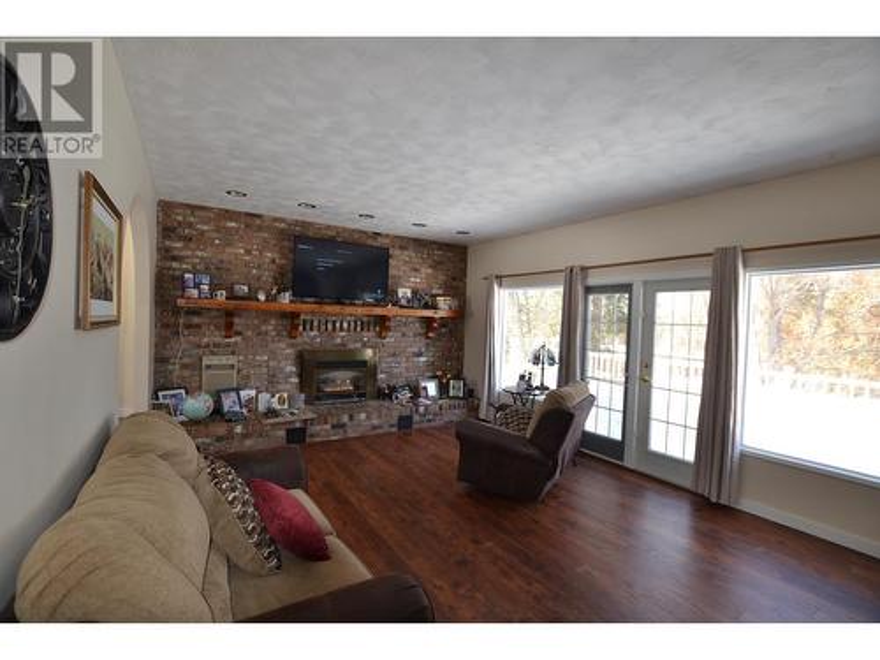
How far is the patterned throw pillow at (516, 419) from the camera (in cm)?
386.5
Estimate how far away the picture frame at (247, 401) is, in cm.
452.3
